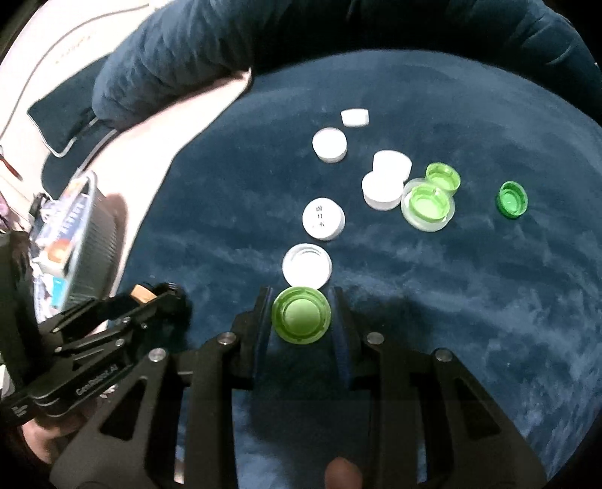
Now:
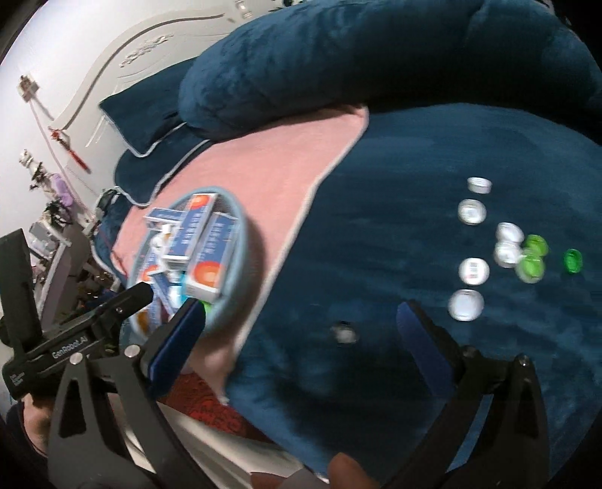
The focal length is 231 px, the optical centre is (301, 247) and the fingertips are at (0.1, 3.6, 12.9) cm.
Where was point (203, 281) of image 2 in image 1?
[54, 258]
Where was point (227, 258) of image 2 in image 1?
[77, 236]
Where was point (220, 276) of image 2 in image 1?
[67, 253]
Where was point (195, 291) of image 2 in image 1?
[49, 268]
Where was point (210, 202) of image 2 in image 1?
[79, 187]
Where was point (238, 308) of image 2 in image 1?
[101, 282]
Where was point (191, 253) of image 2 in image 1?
[52, 235]
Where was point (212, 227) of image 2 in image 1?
[74, 209]
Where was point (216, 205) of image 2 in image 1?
[83, 189]
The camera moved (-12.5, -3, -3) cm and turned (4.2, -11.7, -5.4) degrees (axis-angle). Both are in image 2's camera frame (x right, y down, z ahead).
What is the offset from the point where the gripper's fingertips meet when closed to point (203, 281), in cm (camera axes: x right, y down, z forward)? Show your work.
In image 1: (54, 258)
Lens distortion: too large to triangulate
Estimated depth ≈ 20.9 cm
Right of the camera ≈ -9.6 cm
Down from the camera ≈ 3.3 cm
Offset = (right, down, depth) - fingertips = (-9.6, 3.3, 20.9) - (0.1, 3.6, 12.9) = (-9.7, -0.3, 8.0) cm
Between the fingers? no
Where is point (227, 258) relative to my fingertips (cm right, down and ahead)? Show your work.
In image 1: (77, 236)
Lens distortion: too large to triangulate
Estimated depth ≈ 23.3 cm
Right of the camera ≈ -7.8 cm
Down from the camera ≈ 1.1 cm
Offset = (right, down, depth) - fingertips = (-7.8, 1.1, 23.3) - (0.1, 3.6, 12.9) = (-7.9, -2.5, 10.4) cm
Between the fingers? no
